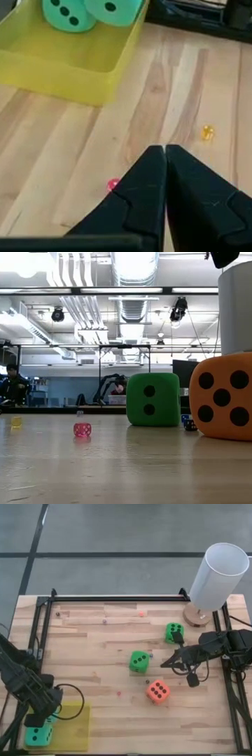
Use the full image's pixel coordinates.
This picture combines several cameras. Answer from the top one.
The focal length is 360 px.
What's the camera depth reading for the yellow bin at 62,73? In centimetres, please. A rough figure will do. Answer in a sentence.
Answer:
The camera sees the yellow bin at 62,73 at a depth of 47 cm.
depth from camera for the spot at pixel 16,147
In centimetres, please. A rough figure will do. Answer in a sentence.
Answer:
The camera is separated from the spot at pixel 16,147 by 44 cm.
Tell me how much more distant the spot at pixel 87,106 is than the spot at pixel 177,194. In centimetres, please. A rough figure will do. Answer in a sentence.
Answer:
The distance from the camera to the spot at pixel 87,106 minus the distance to the spot at pixel 177,194 comes out to 41 cm.
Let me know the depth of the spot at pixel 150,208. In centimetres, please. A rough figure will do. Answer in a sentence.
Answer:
The spot at pixel 150,208 is at a depth of 7 cm.
